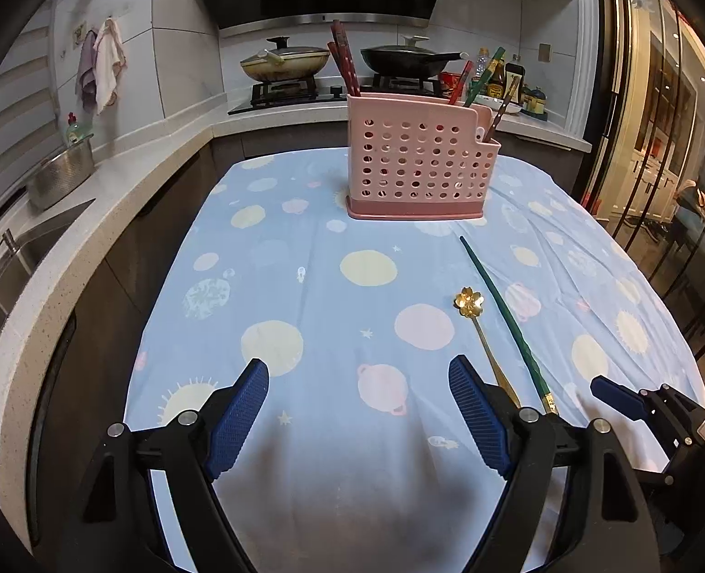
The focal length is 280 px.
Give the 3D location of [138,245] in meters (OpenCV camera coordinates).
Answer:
(-0.354, -0.067, 0.363)

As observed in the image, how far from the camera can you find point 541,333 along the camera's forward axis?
0.213m

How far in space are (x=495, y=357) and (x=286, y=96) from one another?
3.068 ft

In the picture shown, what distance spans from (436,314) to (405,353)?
49 mm

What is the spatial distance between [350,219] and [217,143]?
579 millimetres

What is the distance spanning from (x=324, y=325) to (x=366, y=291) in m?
0.051

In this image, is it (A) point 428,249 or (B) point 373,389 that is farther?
(A) point 428,249

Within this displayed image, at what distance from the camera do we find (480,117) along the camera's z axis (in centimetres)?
29.2

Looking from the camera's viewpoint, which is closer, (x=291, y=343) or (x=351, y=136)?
(x=291, y=343)

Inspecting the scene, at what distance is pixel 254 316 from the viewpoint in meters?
0.228

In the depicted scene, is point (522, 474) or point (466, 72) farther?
point (466, 72)

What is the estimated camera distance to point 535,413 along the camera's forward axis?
0.232 ft

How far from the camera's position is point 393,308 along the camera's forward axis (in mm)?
236

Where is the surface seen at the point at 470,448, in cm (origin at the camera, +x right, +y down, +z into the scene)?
(7.7, 10.7, 15.1)

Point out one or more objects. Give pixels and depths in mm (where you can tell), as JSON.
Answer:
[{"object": "green chopstick", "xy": [513, 326], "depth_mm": 217}, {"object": "stove", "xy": [283, 94], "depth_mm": 778}, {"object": "gold flower-headed spoon", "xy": [482, 338], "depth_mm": 213}, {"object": "pink perforated utensil holder", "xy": [420, 169], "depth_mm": 289}, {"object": "steel bowl", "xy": [60, 174]}]

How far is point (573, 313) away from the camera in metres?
0.227

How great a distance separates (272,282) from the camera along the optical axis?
25.6cm

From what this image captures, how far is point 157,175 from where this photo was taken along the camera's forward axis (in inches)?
15.32
